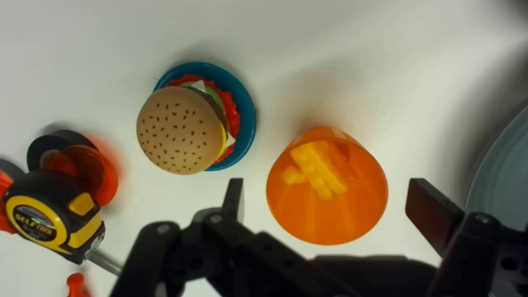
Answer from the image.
1. Were the grey plate at (497, 193) exchanged with an item placed at the very middle of the picture, in which direction, right or left, would the grey plate at (497, 193) be carried?
A. right
B. left
B
2. Suppose a bug flipped the camera feed horizontally. Would the toy burger then show up to the right or left of the orange cup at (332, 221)?
A. right
B. left
A
3. Suppose a toss meant for the orange cup hit the toy burger instead. Did it go wide to the right or left of the target, as seen by the camera?
A. right
B. left
B
